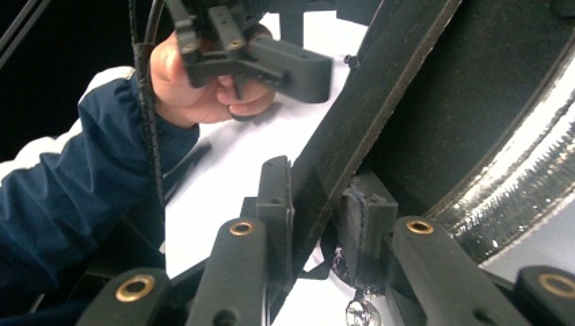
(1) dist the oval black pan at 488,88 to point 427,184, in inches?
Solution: That's roughly 1.2 in.
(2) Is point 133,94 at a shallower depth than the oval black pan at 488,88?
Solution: No.
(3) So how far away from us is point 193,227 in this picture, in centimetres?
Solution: 24.9 cm, roughly.
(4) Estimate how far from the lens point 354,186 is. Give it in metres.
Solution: That's 0.081 m.
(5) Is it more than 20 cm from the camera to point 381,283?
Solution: No.
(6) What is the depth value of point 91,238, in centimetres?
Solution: Close to 31.2 cm.
